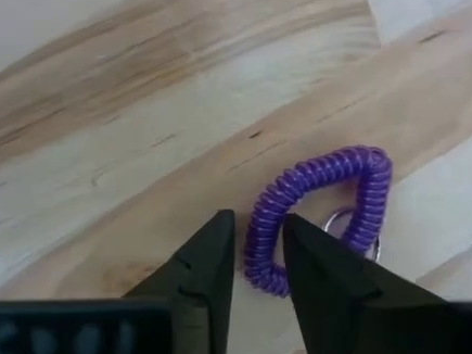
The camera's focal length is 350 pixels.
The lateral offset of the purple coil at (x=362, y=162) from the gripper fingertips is 2.9 centimeters to the right.
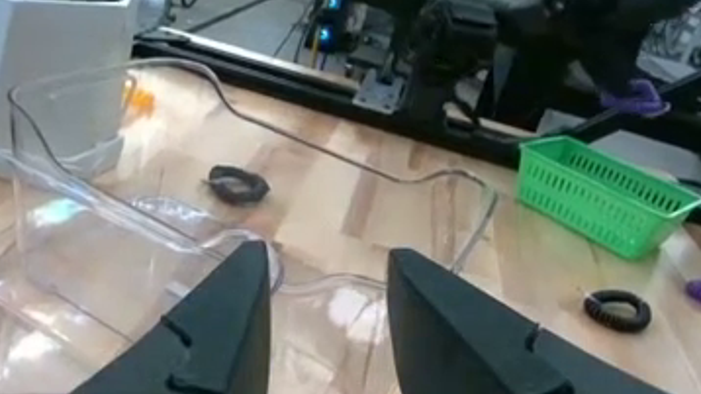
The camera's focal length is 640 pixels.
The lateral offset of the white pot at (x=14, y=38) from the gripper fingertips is 18.7 centimeters to the left.
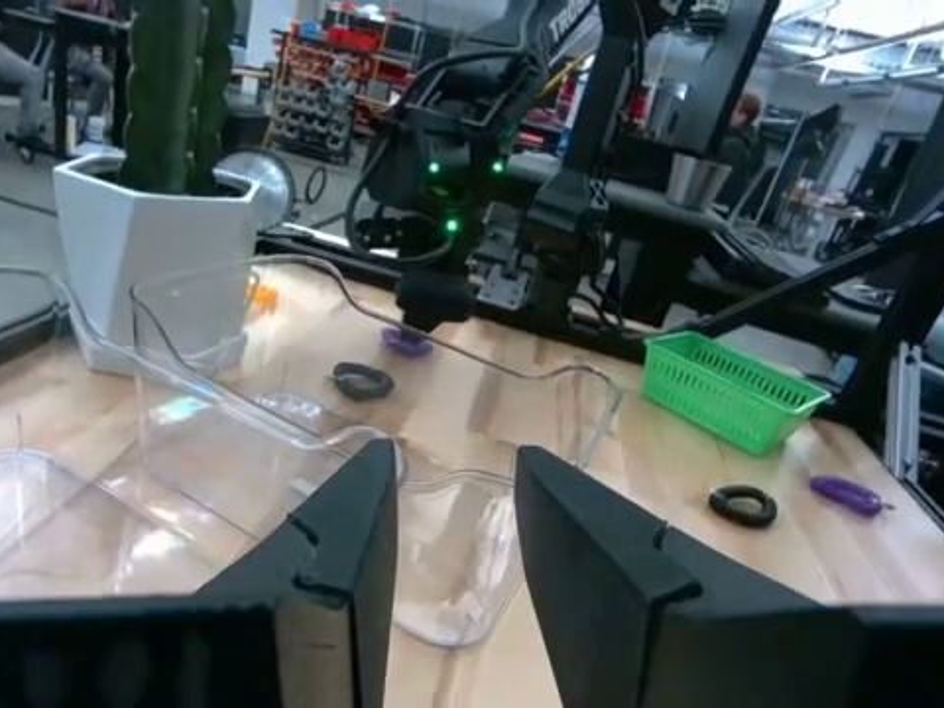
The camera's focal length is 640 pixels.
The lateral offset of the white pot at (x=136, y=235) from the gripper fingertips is 18.9 centimeters to the left.
